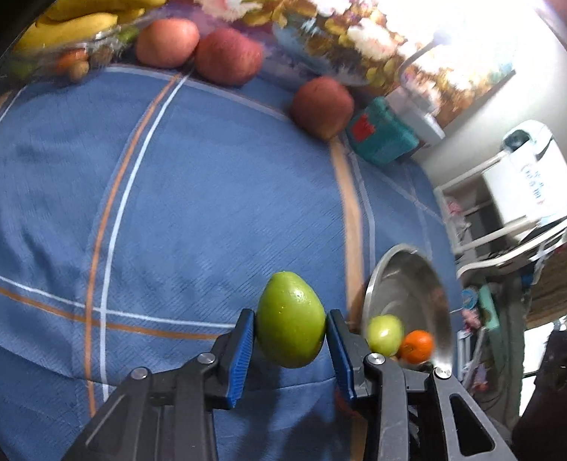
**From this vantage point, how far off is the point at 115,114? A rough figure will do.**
14 centimeters.

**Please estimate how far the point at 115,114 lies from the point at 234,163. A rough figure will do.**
12 centimeters.

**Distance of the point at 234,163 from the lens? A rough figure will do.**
18 centimeters.

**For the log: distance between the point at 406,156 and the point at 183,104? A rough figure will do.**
42 centimeters.

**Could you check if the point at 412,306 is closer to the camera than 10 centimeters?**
No.

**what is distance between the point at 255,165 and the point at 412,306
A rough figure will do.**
26 centimeters.

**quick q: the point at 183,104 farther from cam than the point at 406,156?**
No.

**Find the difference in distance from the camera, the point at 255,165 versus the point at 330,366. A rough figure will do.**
3 centimeters.

